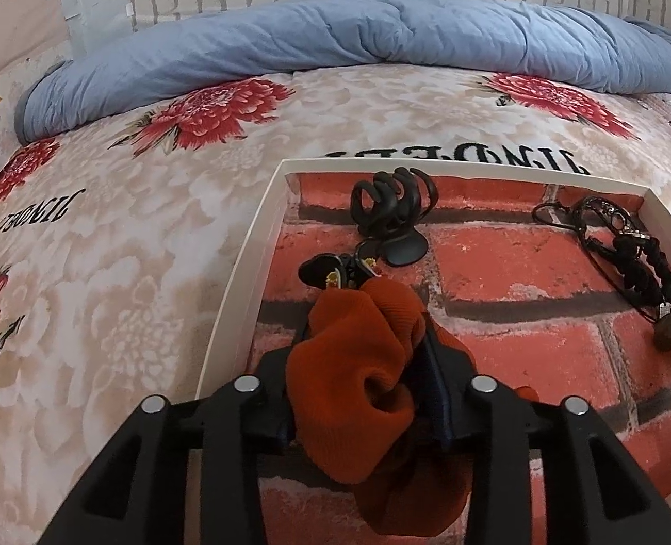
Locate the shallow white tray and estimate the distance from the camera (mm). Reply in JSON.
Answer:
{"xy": [240, 268], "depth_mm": 153}

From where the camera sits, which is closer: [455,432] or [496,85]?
[455,432]

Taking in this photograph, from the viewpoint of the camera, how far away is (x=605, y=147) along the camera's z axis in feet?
0.873

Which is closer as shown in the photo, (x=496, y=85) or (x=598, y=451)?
(x=598, y=451)

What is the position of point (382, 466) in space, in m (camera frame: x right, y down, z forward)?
(0.013, 0.061, 0.085)

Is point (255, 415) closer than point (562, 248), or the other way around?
point (255, 415)

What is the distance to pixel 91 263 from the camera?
209 mm

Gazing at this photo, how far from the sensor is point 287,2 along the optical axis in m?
0.458

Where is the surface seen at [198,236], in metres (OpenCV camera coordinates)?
(-0.100, -0.024, 0.217)

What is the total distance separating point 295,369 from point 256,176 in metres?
0.219

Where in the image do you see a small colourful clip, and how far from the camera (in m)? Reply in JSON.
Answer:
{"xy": [333, 274], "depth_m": 0.153}

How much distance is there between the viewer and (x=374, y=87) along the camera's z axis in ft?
1.312

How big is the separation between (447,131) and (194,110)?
36.3cm

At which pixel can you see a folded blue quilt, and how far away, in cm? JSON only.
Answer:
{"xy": [364, 36], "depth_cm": 44.5}

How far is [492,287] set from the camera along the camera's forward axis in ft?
0.551

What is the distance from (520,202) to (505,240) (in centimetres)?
4.6

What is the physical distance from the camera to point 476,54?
1.454 ft

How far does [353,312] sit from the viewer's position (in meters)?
0.095

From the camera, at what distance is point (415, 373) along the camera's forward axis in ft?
0.324

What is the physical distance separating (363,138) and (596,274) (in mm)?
242

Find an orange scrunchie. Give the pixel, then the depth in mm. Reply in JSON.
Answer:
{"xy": [359, 382], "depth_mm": 82}
